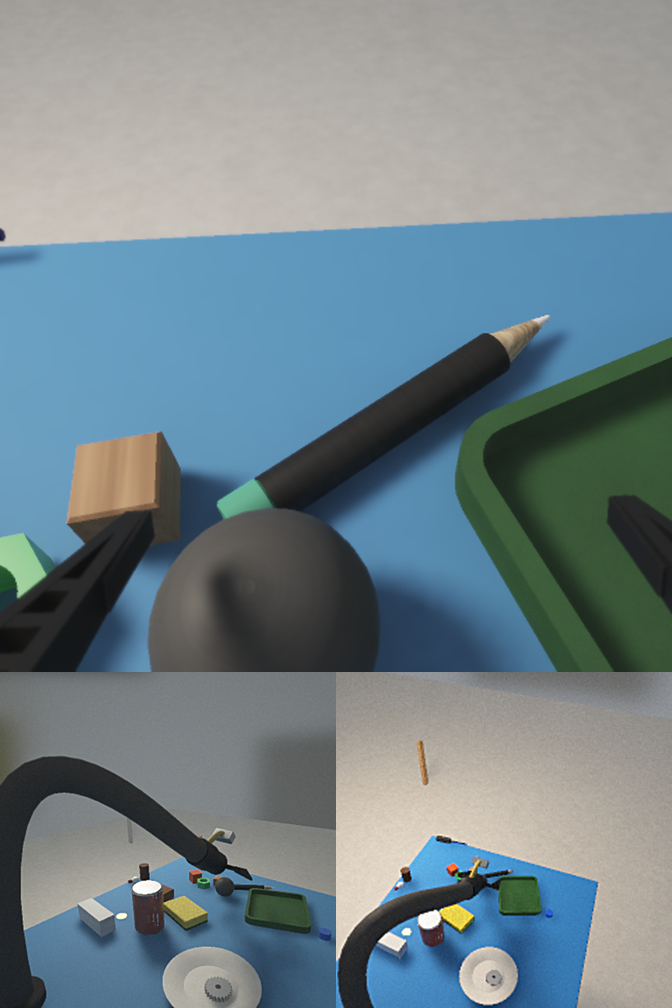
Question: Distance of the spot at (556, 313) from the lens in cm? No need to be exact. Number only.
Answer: 26

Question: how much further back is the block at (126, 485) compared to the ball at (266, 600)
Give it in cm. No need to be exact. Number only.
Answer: 5

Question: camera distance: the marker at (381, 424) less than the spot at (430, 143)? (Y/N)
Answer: Y

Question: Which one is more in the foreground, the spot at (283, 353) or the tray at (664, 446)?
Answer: tray at (664, 446)

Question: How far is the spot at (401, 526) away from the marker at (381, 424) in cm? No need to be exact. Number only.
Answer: 3

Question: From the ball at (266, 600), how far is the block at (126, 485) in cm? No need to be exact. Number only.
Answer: 7

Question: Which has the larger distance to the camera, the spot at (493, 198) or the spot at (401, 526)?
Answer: spot at (493, 198)

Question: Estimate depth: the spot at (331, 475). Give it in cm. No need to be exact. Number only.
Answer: 20

